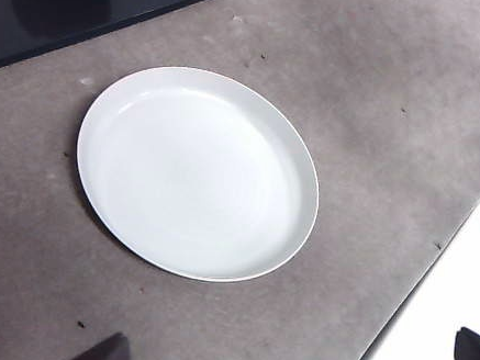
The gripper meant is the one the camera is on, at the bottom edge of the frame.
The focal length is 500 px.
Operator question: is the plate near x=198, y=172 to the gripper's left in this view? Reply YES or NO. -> YES.
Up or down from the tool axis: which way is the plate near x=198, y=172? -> Down.
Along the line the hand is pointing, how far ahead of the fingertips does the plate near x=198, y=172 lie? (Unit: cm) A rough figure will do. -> 28 cm.
